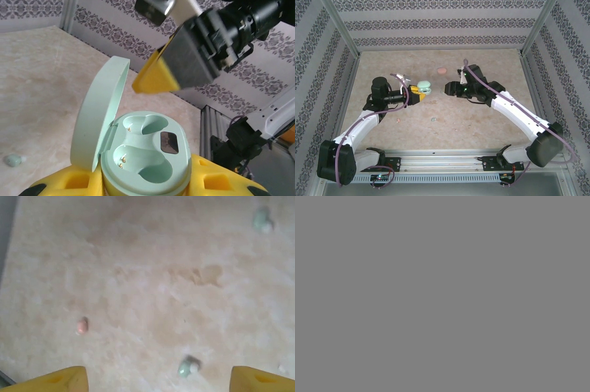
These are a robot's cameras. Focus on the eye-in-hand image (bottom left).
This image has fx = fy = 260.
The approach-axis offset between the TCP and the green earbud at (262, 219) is 0.218 m.
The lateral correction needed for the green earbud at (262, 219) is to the right.
